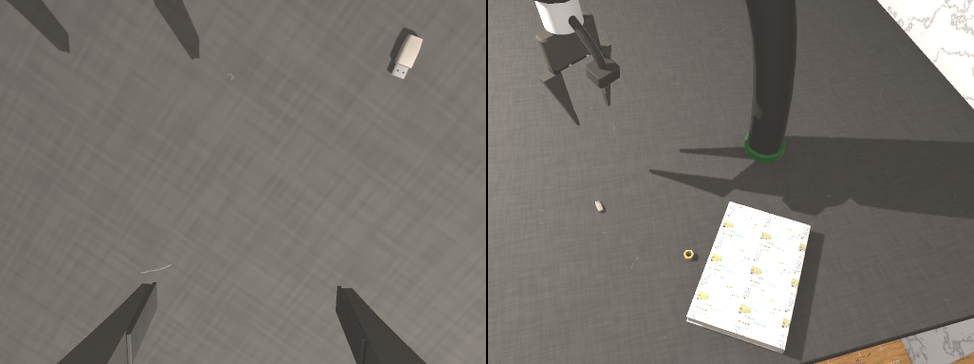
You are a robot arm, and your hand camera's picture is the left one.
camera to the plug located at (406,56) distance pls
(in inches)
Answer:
It's roughly 8.9 in from the lens.
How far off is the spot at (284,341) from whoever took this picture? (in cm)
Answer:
It's roughly 27.7 cm from the lens.
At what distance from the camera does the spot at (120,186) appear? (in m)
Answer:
Roughly 0.261 m.
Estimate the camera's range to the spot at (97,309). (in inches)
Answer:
11.1 in, roughly.
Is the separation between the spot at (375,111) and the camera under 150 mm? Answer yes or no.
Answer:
No.
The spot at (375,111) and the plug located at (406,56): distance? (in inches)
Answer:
Approximately 1.4 in.
